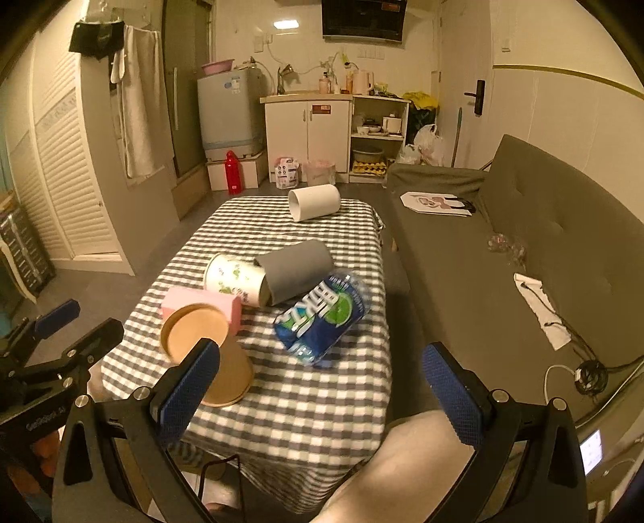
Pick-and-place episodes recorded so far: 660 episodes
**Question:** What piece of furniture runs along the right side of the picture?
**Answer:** A grey sofa

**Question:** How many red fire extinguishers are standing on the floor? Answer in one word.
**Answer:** One

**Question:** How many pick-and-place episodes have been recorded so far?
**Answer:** 660 episodes

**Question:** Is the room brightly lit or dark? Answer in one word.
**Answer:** Bright

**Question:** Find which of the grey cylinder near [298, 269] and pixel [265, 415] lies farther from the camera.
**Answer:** grey cylinder near [298, 269]

